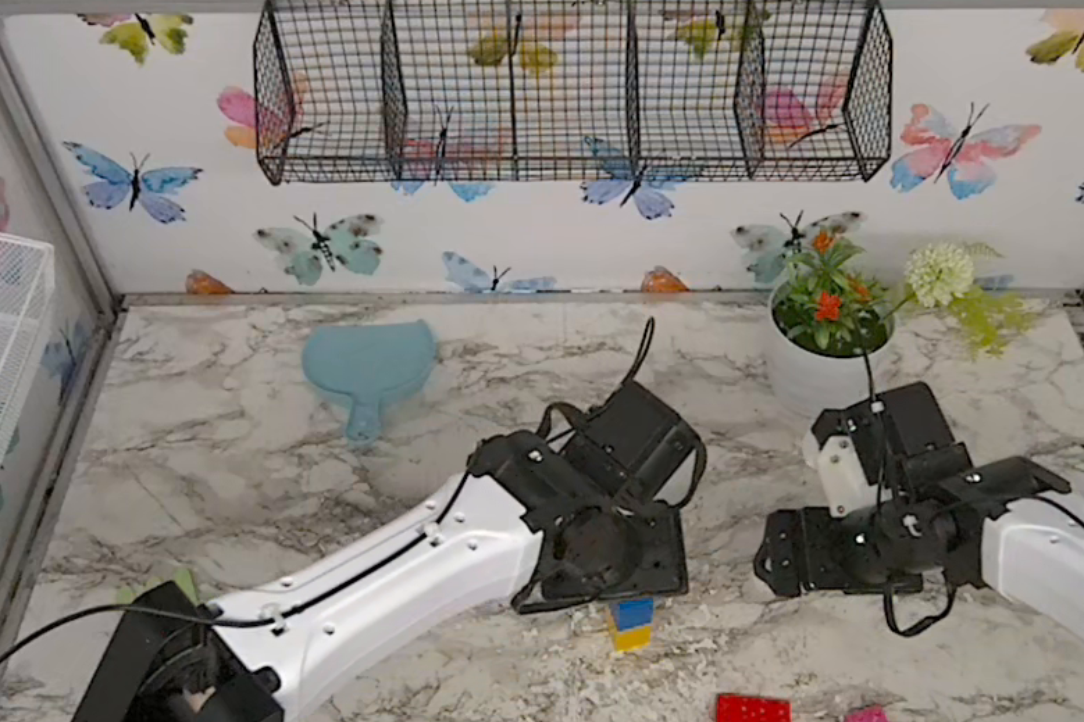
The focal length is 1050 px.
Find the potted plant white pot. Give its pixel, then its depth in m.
(830, 322), 1.011 m
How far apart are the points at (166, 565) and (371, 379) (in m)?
0.288
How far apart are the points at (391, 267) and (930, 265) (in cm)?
60.2
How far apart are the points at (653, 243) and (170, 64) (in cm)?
54.3
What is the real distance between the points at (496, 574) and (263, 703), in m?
0.157
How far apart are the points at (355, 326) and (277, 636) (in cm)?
76.3
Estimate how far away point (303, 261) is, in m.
1.238
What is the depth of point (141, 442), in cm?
110.5
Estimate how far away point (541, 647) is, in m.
0.953
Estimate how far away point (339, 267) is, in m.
1.243
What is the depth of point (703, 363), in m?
1.176
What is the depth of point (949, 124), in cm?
109.9
